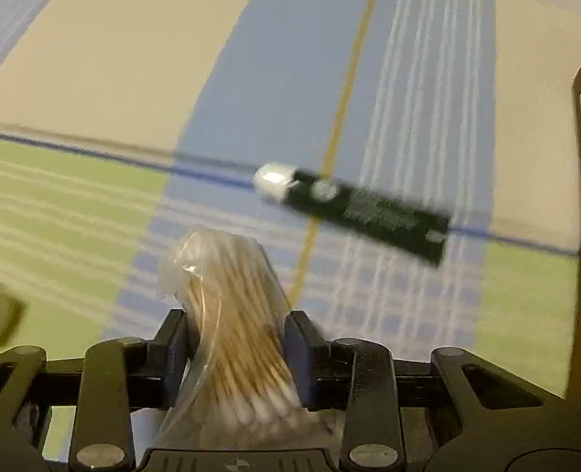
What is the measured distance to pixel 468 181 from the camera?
199 mm

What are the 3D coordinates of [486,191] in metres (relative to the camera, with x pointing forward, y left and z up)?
(0.196, -0.089, 0.019)

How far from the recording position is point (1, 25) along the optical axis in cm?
26.0

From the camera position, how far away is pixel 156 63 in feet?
0.766

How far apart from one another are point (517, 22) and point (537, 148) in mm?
93

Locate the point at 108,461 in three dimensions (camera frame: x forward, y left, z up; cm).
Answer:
(5.6, 2.4, -3.2)

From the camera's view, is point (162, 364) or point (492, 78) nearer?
point (162, 364)

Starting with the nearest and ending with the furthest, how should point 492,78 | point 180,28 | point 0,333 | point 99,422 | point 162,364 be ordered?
point 99,422, point 162,364, point 0,333, point 492,78, point 180,28

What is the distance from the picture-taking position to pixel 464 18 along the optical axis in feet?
0.785

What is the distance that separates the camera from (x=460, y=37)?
23.3cm

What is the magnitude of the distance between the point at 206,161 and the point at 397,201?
0.087 meters

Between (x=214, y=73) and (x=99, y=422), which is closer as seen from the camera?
(x=99, y=422)

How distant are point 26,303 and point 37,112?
0.111 m

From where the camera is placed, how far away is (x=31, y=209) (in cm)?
20.2

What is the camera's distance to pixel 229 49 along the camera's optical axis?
234 mm

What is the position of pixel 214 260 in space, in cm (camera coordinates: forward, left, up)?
(14.3, 2.3, -0.8)

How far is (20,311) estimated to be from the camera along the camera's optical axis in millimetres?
181

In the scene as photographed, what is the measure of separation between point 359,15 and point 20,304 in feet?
0.762

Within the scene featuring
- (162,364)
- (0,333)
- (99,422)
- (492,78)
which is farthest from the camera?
(492,78)

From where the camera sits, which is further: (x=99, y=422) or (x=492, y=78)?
(x=492, y=78)

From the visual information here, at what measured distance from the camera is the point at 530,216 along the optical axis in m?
0.191

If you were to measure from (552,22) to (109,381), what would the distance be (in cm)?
30.3

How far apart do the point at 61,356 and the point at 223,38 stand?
182 mm
